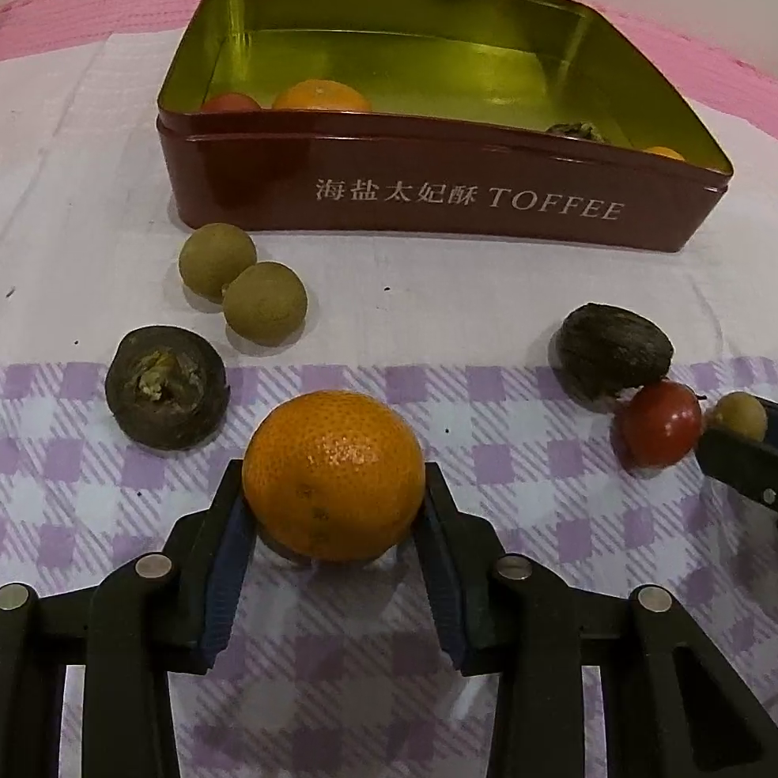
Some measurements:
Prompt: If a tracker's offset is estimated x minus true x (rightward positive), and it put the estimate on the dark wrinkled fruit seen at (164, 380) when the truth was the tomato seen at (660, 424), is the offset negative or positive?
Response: negative

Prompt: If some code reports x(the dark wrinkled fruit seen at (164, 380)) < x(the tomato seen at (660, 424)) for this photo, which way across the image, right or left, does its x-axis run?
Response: right

